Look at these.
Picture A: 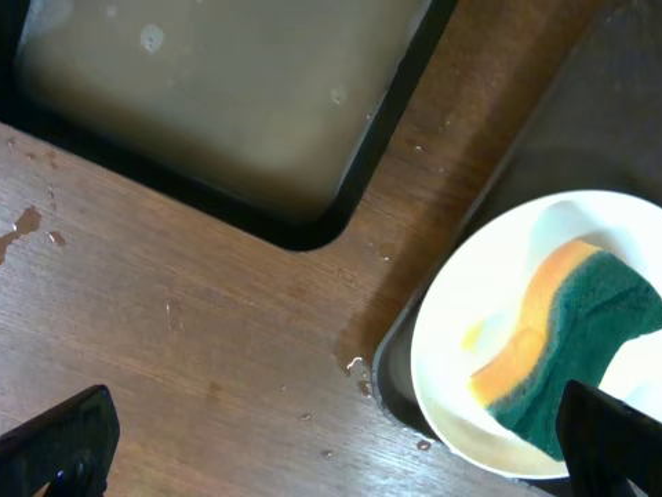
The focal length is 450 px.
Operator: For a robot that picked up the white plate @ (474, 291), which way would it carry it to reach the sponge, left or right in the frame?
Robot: right
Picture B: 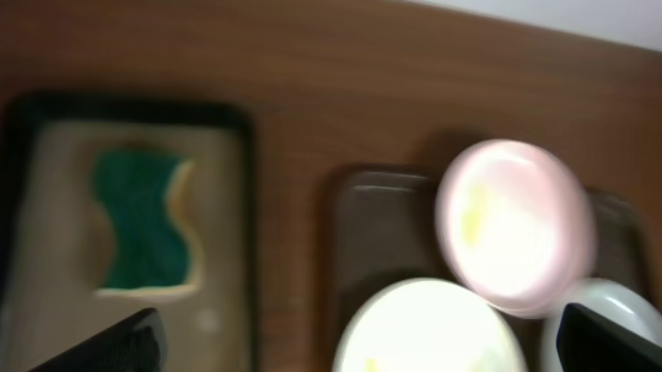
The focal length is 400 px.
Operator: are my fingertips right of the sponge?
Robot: yes
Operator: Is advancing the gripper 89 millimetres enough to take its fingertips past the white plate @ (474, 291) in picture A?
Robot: no
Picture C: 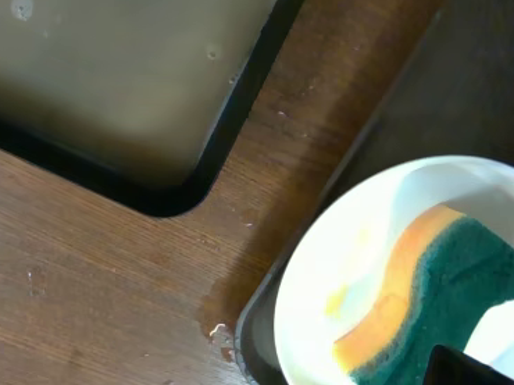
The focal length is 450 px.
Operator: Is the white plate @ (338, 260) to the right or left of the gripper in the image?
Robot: right
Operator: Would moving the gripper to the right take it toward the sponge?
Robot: yes
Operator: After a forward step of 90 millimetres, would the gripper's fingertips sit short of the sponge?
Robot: yes
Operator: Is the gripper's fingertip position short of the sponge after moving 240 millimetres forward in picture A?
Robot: no
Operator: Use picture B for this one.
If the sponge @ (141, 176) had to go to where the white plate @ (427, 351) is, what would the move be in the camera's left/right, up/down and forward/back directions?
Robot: 243 millimetres to the right, then 167 millimetres down, then 61 millimetres forward
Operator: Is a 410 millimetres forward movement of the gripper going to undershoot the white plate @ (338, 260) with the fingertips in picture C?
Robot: no
